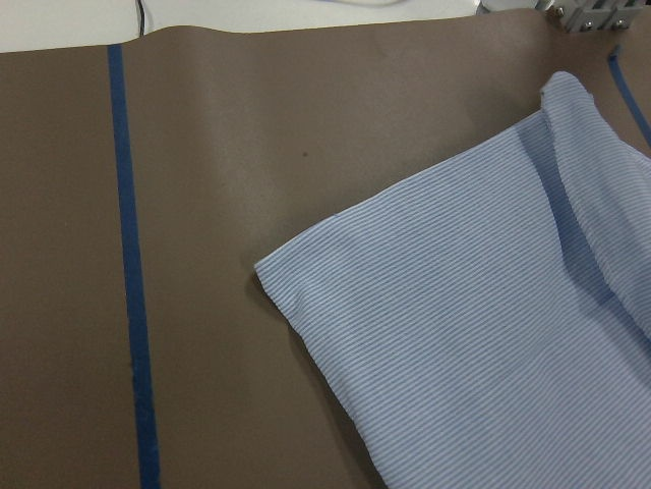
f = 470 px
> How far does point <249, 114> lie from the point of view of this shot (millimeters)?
336 mm
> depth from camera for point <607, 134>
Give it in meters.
0.339 m
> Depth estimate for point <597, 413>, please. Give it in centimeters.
27.9 cm
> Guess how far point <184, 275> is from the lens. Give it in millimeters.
284 mm
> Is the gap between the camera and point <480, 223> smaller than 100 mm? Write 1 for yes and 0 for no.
0
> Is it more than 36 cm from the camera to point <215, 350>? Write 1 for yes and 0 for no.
0
